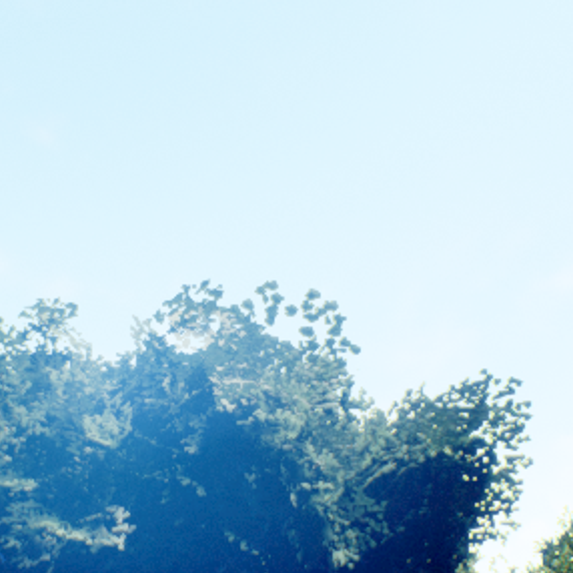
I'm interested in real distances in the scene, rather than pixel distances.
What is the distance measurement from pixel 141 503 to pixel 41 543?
439 centimetres

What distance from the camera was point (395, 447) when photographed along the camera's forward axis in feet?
88.3

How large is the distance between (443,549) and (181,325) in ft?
48.6

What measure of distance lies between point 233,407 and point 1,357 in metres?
29.6

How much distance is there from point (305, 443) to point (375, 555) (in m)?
6.84

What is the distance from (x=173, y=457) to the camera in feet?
85.9

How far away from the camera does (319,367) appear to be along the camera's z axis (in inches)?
1108

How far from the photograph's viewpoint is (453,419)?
25.4m

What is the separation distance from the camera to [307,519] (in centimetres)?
2322

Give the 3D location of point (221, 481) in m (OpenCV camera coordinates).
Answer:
(-2.60, 7.76, 24.26)

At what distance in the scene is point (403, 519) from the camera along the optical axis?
25738mm

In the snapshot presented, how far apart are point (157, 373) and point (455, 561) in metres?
15.4

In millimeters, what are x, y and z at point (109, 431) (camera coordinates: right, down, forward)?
(-7049, 5863, 24129)

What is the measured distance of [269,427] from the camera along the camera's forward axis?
2377 centimetres

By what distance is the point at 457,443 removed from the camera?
81.8ft

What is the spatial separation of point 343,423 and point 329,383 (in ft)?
6.08

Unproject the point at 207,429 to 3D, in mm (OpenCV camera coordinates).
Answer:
(-3534, 6415, 27299)

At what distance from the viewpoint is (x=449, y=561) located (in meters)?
27.3
